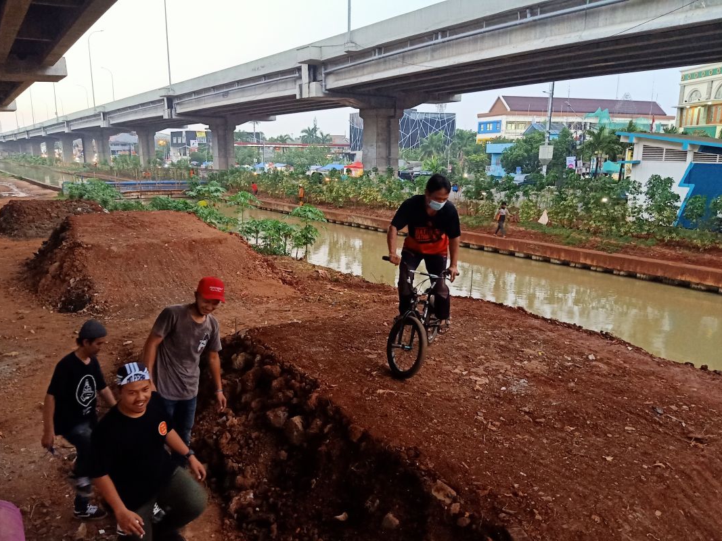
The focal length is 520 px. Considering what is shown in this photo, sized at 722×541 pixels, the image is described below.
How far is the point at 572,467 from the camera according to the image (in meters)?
3.72

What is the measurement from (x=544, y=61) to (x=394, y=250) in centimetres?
1992

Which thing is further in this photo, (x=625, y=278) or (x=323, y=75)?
(x=323, y=75)

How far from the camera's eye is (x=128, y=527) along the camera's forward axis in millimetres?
2662

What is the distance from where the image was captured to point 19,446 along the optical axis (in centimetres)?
469

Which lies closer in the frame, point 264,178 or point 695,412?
point 695,412

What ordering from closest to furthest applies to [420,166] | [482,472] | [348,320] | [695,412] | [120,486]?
1. [120,486]
2. [482,472]
3. [695,412]
4. [348,320]
5. [420,166]

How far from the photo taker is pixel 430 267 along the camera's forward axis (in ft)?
17.5

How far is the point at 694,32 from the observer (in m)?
15.9

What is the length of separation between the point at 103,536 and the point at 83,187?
22497 millimetres

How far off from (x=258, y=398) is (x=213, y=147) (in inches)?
1993

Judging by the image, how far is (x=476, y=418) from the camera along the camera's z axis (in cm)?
426

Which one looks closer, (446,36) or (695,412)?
(695,412)

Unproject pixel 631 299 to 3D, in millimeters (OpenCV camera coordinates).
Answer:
(7079, 770, 13754)

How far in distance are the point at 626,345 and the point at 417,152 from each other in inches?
2521

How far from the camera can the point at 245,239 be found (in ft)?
44.0

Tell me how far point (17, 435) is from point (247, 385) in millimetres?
2212

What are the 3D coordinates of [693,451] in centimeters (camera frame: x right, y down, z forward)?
(257, 140, 406)

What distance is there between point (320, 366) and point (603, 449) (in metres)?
2.55

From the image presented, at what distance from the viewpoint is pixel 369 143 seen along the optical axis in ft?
110

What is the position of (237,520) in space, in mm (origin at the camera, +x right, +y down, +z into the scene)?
(-960, 1936, 3998)

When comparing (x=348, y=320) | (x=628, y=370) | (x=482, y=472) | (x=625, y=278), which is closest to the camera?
(x=482, y=472)

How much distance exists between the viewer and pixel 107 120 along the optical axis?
196ft
